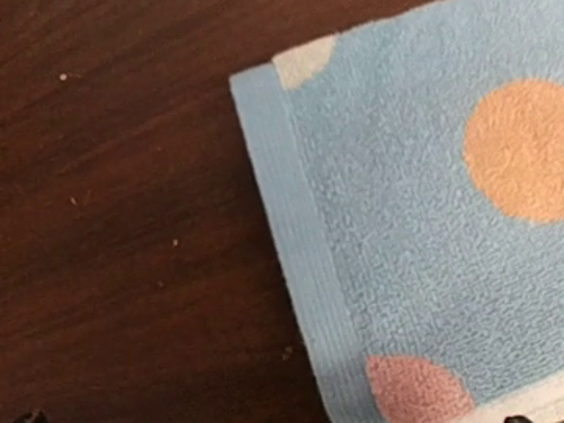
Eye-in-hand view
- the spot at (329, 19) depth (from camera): 17.7 cm
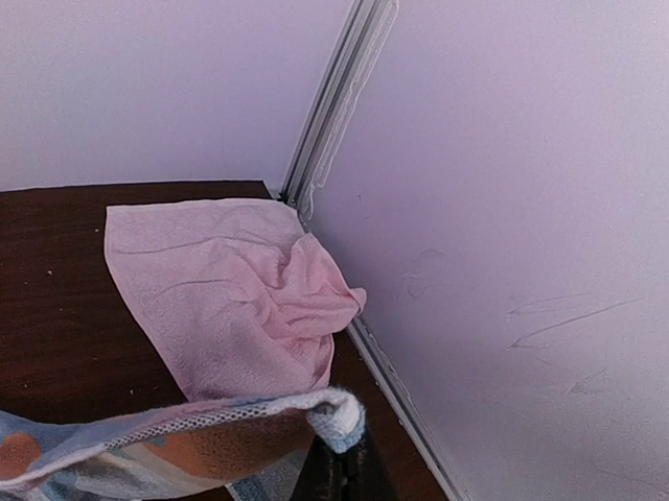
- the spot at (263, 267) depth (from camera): 38.9 cm
